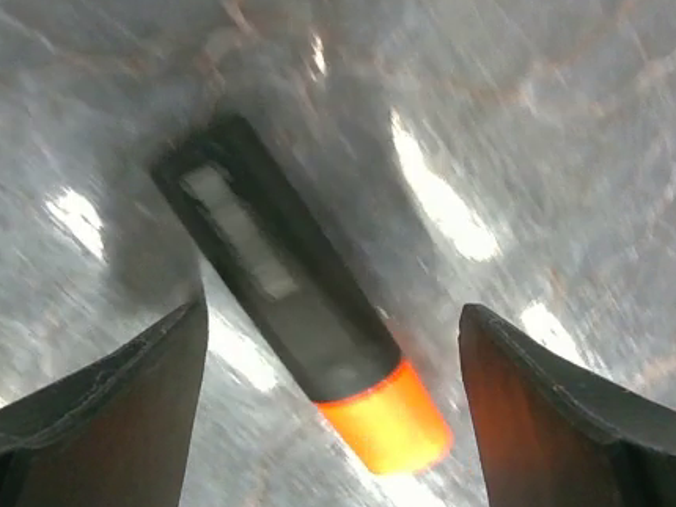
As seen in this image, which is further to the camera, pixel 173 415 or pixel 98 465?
pixel 173 415

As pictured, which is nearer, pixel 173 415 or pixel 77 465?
pixel 77 465

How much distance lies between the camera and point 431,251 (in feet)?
0.515

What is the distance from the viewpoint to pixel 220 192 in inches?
5.00

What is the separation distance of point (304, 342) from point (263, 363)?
0.087 ft

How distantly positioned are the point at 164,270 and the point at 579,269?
110mm

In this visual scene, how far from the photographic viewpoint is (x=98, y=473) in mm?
84

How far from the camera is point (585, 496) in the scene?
76 millimetres

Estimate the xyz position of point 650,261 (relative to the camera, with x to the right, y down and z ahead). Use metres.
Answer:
(0.088, 0.002, 0.172)

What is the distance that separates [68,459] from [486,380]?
7.9 centimetres

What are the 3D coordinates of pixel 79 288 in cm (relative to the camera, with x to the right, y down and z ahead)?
(-6.1, 0.8, 14.4)

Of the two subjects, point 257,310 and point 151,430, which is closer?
point 151,430

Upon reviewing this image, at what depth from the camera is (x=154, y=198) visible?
0.137m

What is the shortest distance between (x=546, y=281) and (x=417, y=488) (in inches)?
3.12

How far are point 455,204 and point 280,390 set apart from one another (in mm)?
68

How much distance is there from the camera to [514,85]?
14.1 cm

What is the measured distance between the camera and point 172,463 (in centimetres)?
12.0

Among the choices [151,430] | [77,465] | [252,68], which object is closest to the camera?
[77,465]

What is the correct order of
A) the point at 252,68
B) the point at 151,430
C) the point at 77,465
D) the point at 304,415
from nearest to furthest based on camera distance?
the point at 77,465 → the point at 151,430 → the point at 252,68 → the point at 304,415

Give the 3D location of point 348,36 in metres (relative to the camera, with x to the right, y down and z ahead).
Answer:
(0.002, -0.046, 0.129)

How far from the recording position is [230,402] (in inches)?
6.58

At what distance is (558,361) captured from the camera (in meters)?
0.104
